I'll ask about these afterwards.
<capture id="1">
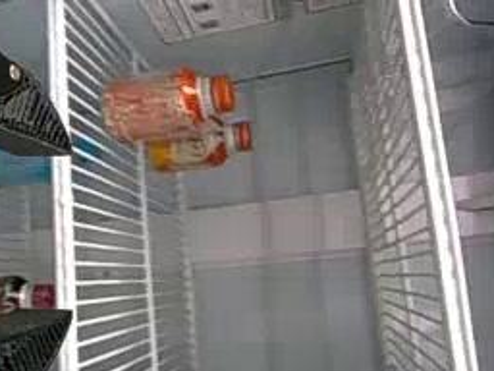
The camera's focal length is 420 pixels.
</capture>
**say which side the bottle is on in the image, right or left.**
left

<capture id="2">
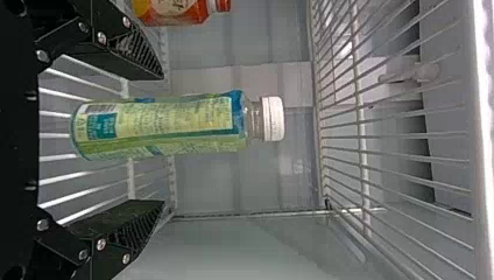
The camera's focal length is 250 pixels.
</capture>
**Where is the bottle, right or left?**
left

